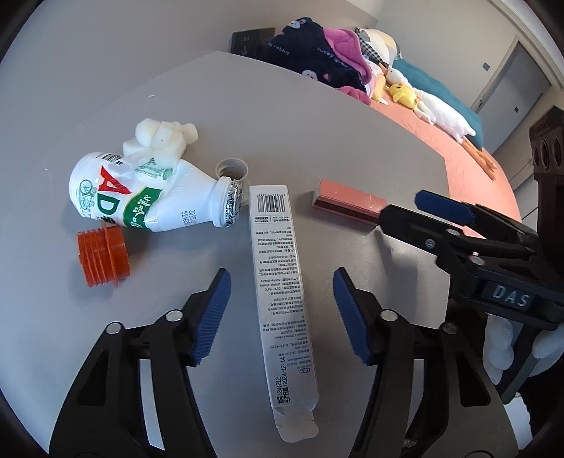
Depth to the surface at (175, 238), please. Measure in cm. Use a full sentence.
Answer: Looking through the camera, the surface at (175, 238) is about 14.3 cm away.
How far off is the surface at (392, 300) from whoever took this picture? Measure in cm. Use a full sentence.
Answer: The surface at (392, 300) appears at a camera distance of 15.6 cm.
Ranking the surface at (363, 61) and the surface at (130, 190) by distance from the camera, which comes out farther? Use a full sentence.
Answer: Comparing the surface at (130, 190) and the surface at (363, 61), the more distant object is the surface at (363, 61).
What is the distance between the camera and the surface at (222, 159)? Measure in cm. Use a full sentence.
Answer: The surface at (222, 159) is at a depth of 18.6 cm.
